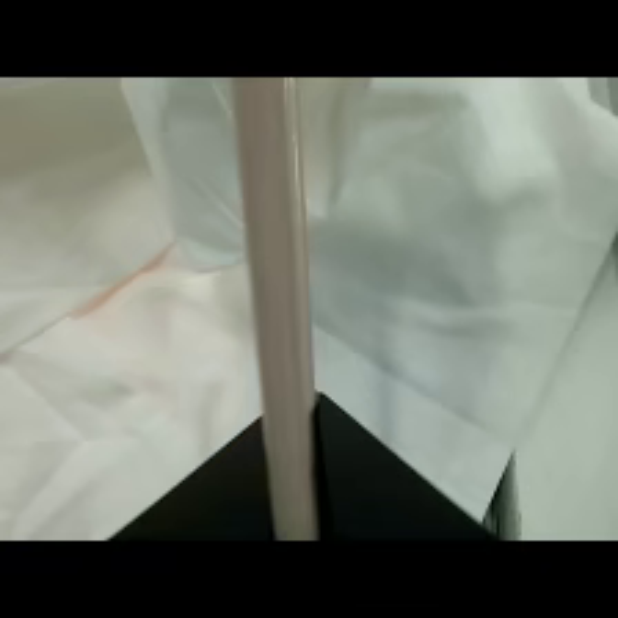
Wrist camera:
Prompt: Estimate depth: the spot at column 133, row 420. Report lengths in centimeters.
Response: I'd say 24.0cm.

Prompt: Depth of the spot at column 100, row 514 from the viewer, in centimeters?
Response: The spot at column 100, row 514 sits about 22.9cm away.

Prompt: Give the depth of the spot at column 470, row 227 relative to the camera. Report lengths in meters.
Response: Maybe 0.291m.

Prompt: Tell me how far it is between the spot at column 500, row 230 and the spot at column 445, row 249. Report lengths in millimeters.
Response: Looks like 29mm.

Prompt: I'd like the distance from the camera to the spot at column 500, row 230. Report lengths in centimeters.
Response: Around 29.3cm.

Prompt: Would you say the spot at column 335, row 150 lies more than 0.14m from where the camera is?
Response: Yes.

